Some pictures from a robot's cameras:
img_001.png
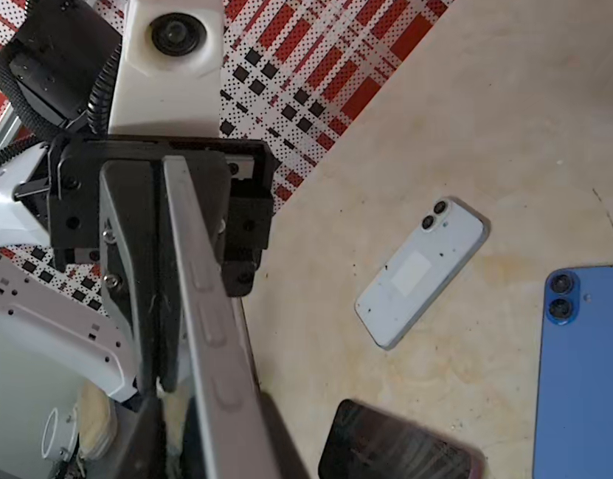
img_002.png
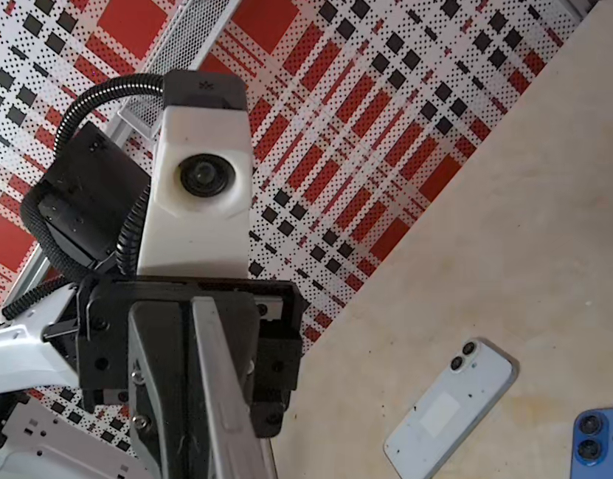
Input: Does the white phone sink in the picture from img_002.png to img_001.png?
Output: no
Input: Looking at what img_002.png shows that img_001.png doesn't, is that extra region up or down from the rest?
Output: up
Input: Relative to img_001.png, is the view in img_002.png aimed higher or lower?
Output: higher
